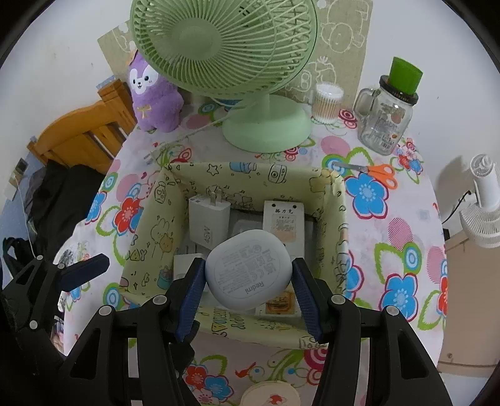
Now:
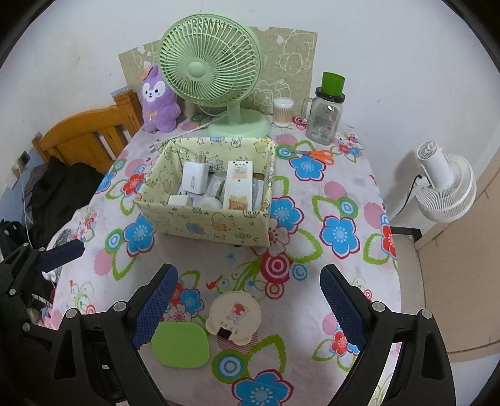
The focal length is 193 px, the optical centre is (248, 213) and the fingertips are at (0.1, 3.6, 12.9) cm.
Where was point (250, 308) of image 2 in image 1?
[289, 398]
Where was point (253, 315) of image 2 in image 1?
[291, 403]
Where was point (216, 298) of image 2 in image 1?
[248, 388]
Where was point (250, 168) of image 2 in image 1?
[299, 216]
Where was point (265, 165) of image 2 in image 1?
[321, 208]
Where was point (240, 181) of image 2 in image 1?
[286, 246]
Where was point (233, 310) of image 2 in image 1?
[268, 400]
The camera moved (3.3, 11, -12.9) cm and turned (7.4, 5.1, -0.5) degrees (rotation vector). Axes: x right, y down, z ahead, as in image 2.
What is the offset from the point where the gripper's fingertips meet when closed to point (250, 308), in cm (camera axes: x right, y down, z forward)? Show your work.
In image 1: (289, 398)
Lens distortion: too large to triangulate
Depth ≈ 25.1 cm
Right of the camera ≈ 0.3 cm
Down from the camera ≈ 13.5 cm
Offset = (right, down, depth) − fingertips = (0.3, 13.5, 25.1) − (0.1, 3.6, 12.9) = (0.2, 9.9, 12.2) cm
If I closed now, would that point be between the fingertips? no
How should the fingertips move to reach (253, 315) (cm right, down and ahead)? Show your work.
In image 1: (291, 403)
Lens distortion: too large to triangulate
Depth ≈ 24.6 cm
Right of the camera ≈ 0.6 cm
Down from the camera ≈ 14.4 cm
Offset = (right, down, depth) − fingertips = (0.6, 14.4, 24.6) − (0.1, 3.6, 12.9) = (0.5, 10.8, 11.7) cm
If I closed now, would that point be between the fingertips? no
